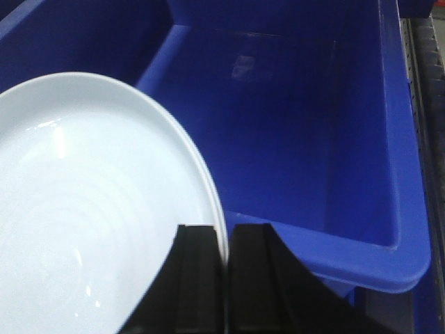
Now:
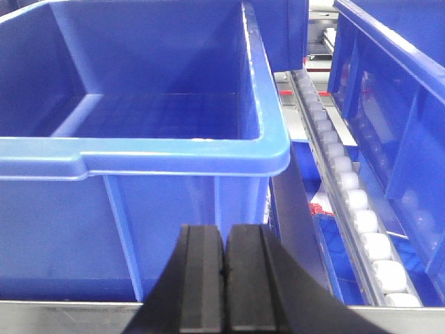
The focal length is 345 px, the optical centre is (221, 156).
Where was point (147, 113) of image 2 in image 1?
[236, 60]
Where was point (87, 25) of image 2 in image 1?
out of view
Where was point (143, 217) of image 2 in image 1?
hidden
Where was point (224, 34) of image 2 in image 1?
out of view
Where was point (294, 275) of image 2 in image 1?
on the gripper
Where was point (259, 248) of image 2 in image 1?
on the gripper
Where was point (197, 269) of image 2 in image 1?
on the gripper
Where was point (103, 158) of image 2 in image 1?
hidden
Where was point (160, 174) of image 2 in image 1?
hidden
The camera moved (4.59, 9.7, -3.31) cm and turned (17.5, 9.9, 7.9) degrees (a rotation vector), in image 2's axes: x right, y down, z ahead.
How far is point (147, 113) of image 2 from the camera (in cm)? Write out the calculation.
Match in image 1: (236, 60)
Lens distortion: small
Without the rotation = (236, 60) rotated by (-17.5, -9.9, -7.9) degrees = (171, 170)
Disparity in y = 170 - 113 = 57 px
Pixels from centre = 170 - 156 = 14 px
Depth = (focal length * move down - pixels from centre * move ahead) / disparity = (345 * 9.7 - 14 * (-3.31)) / 57 = (3346.5 - (-46.34)) / 57 = 3392.84 / 57 = 59.5 cm
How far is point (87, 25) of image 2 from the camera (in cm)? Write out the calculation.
Match in image 1: out of view, so can't triangulate
Depth: about 60.0 cm
